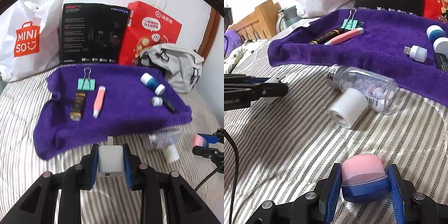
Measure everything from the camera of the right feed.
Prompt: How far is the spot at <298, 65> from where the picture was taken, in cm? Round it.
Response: 26 centimetres

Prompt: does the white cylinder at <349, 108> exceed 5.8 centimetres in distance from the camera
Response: Yes

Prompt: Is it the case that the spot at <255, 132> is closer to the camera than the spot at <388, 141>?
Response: No

